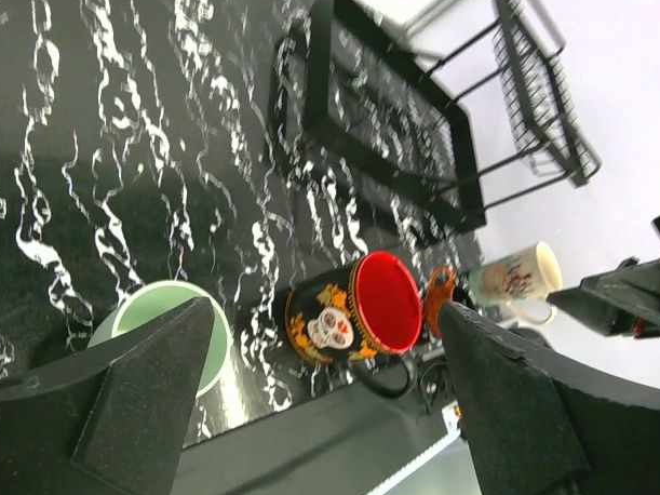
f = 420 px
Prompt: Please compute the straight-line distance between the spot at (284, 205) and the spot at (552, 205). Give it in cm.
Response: 60.2 cm.

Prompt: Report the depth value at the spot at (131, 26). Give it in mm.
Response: 451 mm.

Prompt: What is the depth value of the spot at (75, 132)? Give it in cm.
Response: 37.3 cm.

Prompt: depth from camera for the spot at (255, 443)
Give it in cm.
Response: 39.5 cm.

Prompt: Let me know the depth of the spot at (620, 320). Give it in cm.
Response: 45.9 cm.

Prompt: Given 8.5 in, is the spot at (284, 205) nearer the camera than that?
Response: No.

